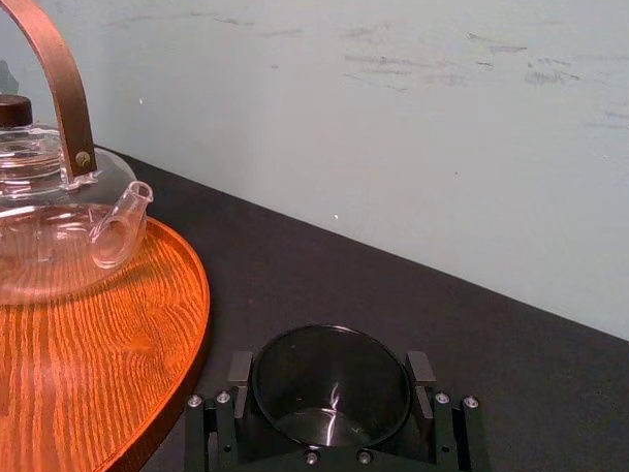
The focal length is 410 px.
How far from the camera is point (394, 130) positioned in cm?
34.7

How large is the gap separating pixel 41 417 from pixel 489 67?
0.350m

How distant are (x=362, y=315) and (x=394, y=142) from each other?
0.152m

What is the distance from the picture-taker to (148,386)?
0.737 feet

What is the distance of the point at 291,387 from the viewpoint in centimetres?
18.8

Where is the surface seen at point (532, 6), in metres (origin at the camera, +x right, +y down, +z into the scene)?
(0.143, -0.150, 0.267)

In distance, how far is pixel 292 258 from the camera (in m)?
0.364

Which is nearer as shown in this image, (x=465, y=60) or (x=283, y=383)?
(x=283, y=383)

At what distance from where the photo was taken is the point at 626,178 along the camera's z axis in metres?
0.271

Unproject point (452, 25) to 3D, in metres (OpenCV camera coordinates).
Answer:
(0.100, -0.153, 0.295)

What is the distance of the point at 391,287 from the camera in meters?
0.337

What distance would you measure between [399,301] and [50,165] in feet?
0.862

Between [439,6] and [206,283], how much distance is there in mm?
263

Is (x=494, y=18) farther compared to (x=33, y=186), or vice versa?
(x=494, y=18)

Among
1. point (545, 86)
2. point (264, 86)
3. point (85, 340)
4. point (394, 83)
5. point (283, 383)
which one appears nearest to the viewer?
point (283, 383)

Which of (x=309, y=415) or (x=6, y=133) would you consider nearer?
(x=309, y=415)

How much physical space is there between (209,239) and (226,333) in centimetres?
13.2

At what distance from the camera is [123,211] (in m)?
0.255

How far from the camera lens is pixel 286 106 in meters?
0.396

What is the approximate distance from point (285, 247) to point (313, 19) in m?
0.201

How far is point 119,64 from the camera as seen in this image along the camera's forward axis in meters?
0.510

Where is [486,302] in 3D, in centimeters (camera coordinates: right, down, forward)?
(14.1, 5.4, 33.1)

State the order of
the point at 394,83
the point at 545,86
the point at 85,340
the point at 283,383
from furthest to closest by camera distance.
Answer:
the point at 394,83, the point at 545,86, the point at 85,340, the point at 283,383
